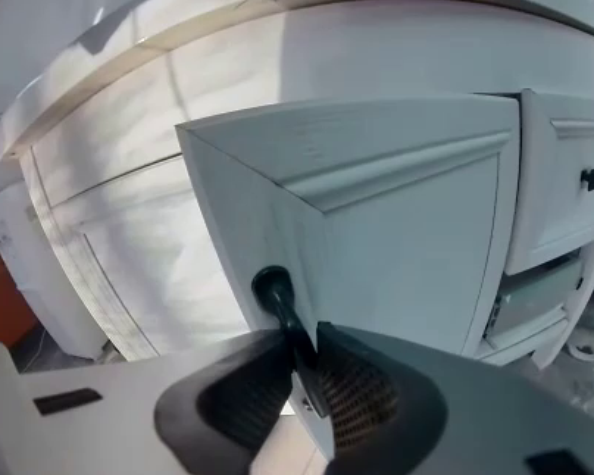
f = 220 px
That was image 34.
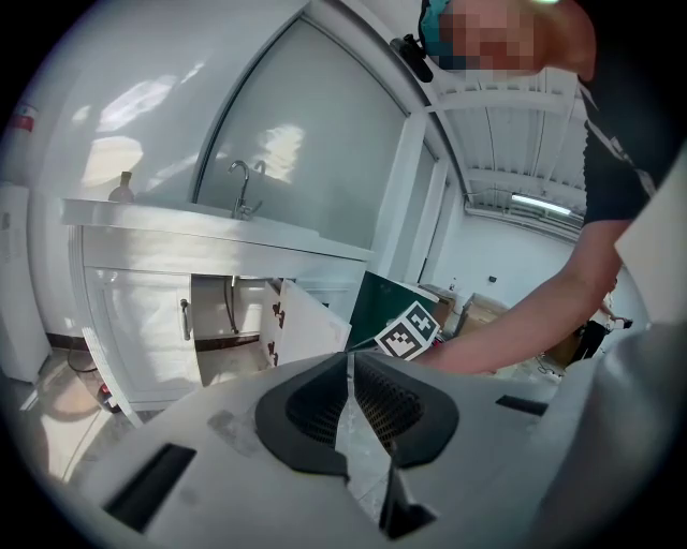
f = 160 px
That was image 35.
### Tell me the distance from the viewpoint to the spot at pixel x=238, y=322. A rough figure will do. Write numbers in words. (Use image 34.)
Twenty-eight centimetres

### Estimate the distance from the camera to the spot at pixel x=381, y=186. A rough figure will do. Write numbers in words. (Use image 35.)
One hundred fifty-four centimetres

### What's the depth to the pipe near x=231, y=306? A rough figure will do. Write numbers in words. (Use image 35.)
Seventy-two centimetres

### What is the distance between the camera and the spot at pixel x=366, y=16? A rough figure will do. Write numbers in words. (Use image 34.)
Twelve centimetres

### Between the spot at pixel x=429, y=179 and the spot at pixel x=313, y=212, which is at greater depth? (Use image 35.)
The spot at pixel x=429, y=179

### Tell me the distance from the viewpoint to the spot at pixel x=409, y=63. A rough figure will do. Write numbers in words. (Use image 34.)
Fourteen centimetres

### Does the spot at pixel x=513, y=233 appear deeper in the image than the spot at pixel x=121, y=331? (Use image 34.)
No

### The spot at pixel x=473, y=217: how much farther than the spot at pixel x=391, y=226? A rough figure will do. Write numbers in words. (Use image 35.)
One hundred sixty-four centimetres

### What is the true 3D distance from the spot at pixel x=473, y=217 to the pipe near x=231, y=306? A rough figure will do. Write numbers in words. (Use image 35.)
Four hundred seventy-two centimetres

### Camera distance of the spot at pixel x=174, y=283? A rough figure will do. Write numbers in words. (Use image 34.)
Twenty-six centimetres

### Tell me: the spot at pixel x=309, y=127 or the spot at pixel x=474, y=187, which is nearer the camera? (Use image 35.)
The spot at pixel x=309, y=127

